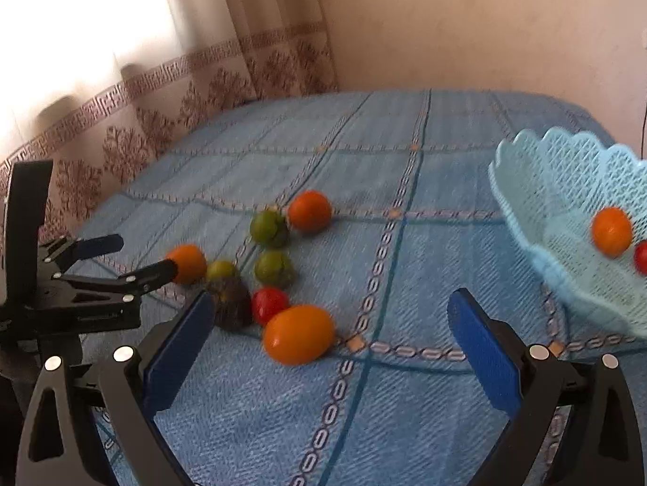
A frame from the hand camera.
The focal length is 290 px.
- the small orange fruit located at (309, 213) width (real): 0.038 m
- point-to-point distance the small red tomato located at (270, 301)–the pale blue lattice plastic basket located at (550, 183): 0.253 m
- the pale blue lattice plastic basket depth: 0.204 m
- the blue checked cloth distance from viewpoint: 0.122 m
